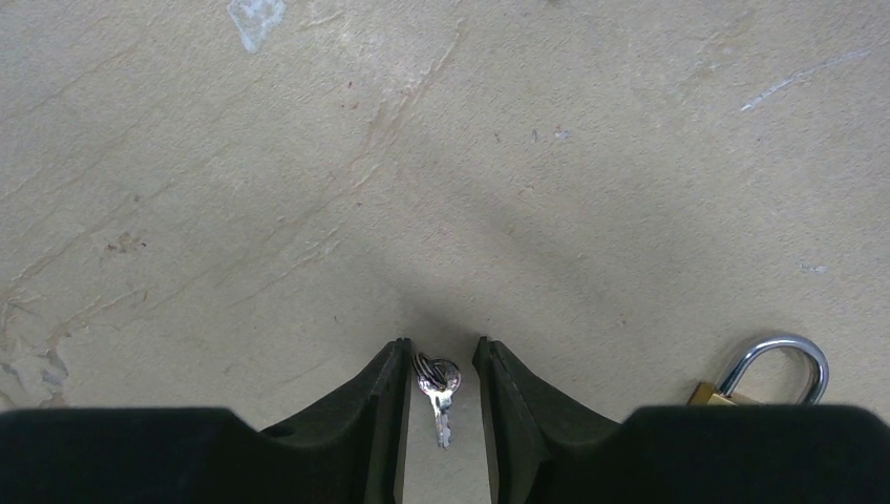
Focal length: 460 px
To push the key at <440, 396> closer to the small brass padlock at <708, 394>, which way in the camera image should the gripper shove it, left or right?
Answer:
Right.
If the photo were cut along a vertical line running between the small brass padlock at <708, 394> and the key at <440, 396>, which piece would hold the key at <440, 396>, the right or left one?
Answer:
Left.
